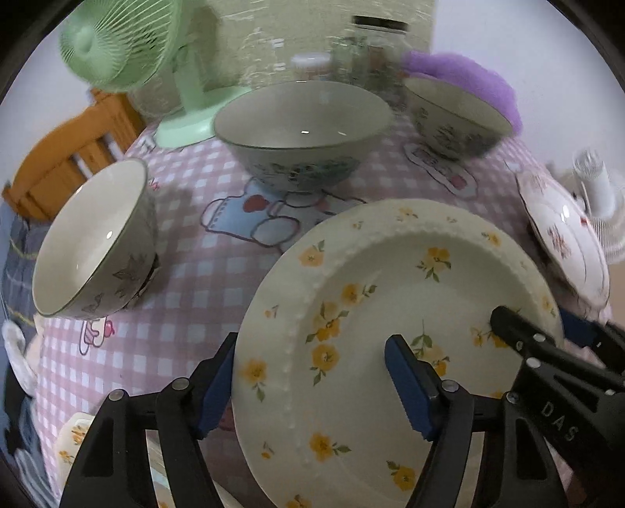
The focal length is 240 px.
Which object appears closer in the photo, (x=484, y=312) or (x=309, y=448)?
(x=309, y=448)

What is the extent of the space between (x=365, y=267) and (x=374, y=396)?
0.068 meters

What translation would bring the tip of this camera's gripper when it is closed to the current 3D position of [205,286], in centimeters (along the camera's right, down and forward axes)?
(-7.4, -2.6, 2.1)

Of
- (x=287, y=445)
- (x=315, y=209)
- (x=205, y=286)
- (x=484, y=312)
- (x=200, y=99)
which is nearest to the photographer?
(x=287, y=445)

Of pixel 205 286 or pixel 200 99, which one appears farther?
pixel 200 99

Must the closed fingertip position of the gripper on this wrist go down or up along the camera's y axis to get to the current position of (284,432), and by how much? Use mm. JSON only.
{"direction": "down", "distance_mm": 31}

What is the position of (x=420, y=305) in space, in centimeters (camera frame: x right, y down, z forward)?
(6.1, 1.9, 12.9)

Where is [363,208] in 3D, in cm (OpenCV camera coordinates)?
(2.7, -3.6, 12.9)

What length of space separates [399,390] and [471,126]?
20.4 centimetres

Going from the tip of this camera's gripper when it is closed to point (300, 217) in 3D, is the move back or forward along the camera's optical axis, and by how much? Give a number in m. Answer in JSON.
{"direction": "forward", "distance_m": 0.046}

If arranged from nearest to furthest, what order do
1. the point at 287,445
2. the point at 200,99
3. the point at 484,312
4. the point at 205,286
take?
1. the point at 287,445
2. the point at 484,312
3. the point at 205,286
4. the point at 200,99

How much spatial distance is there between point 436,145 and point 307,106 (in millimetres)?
130

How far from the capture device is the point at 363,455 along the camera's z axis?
9.4 cm

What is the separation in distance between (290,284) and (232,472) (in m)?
0.116

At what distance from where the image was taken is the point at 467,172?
206 mm

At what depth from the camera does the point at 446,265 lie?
13.0 centimetres

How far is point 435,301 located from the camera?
0.130 meters

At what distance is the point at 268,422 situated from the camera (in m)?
0.083

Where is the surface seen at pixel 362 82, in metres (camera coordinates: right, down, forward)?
(0.062, -0.253, 0.240)

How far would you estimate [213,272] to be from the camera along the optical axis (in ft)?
0.515

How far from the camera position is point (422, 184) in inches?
7.61

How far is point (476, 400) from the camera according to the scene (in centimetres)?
6.5

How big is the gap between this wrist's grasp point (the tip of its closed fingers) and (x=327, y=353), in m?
0.019

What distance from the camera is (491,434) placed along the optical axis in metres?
0.053

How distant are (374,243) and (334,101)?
140mm

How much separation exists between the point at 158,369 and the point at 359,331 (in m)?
0.131

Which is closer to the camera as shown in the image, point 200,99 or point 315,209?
point 315,209
